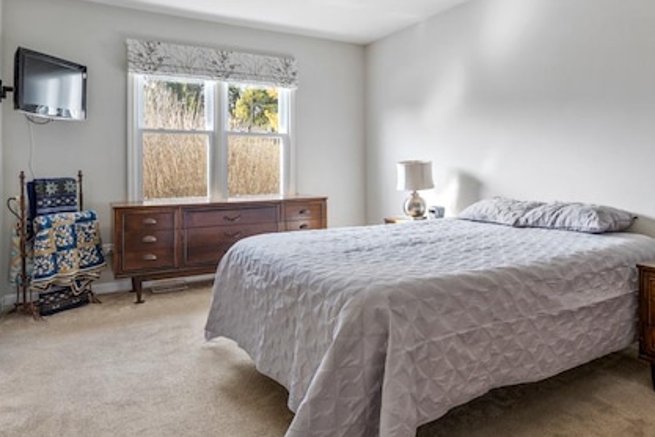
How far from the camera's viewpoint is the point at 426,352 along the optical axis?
1.71m

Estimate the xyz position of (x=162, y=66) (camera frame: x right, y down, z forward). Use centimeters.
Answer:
(-148, -138, 447)

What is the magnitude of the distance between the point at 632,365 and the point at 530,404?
2.89ft

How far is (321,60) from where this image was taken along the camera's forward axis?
529 centimetres

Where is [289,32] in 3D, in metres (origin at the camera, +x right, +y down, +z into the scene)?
(-0.38, -1.96, 5.05)

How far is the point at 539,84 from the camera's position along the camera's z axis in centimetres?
345

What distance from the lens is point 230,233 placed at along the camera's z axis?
169 inches

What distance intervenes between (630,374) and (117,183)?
4156mm

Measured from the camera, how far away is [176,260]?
13.5 feet

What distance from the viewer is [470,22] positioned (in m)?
4.04

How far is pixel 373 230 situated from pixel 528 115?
1596 mm

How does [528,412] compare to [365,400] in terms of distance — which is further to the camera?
[528,412]

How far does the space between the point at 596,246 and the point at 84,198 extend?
3.98 metres

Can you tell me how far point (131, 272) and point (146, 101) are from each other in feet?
5.34

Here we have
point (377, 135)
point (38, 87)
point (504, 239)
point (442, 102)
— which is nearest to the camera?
point (504, 239)

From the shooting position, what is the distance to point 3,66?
3.97 m

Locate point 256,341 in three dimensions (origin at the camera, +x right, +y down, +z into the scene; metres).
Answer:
(-0.33, 0.58, 2.35)

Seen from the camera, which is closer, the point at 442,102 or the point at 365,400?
the point at 365,400

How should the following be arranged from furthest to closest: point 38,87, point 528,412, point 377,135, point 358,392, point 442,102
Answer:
point 377,135 → point 442,102 → point 38,87 → point 528,412 → point 358,392

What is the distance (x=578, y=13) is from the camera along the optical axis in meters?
3.13

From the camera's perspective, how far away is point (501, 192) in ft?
12.6

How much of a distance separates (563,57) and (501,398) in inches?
93.8
